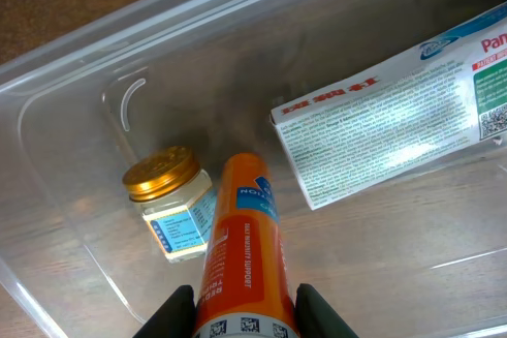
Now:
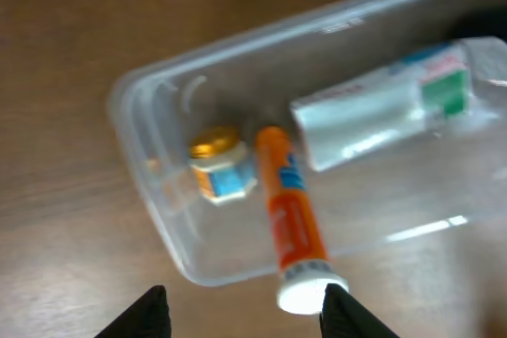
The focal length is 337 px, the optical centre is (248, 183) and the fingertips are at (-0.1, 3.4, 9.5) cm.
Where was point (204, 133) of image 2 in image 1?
[145, 162]
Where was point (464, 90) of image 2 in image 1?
out of view
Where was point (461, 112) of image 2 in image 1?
out of view
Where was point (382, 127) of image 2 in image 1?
[409, 142]
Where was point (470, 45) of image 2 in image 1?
out of view
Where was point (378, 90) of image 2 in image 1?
[402, 84]
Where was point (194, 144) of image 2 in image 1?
[129, 178]
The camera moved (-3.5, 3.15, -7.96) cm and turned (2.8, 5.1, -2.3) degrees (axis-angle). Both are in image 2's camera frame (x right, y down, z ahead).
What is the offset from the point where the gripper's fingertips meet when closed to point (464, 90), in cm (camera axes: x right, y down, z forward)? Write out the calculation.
Same point in image 1: out of view, so can't triangulate
Depth ≈ 23.4 cm
Right of the camera ≈ 15.2 cm
Down from the camera ≈ -6.6 cm
From the fingertips = (right, down, depth) − fingertips = (15.2, -6.6, 23.4) − (-0.1, 3.4, 9.5) = (15.3, -10.0, 13.9) cm
Would closing now pinch that exact spot? no
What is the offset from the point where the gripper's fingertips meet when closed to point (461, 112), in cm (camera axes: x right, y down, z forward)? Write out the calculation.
Same point in image 1: out of view, so can't triangulate
Depth ≈ 24.2 cm
Right of the camera = (x − centre x) × depth / focal length = (461 − 248) × 24.2 / 337 = 15.3 cm
Down from the camera = (y − centre y) × depth / focal length = (112 − 183) × 24.2 / 337 = -5.1 cm
From the fingertips = (right, down, depth) − fingertips = (15.3, -5.1, 24.2) − (-0.1, 3.4, 9.5) = (15.4, -8.5, 14.7) cm
Would closing now pinch that exact spot? no
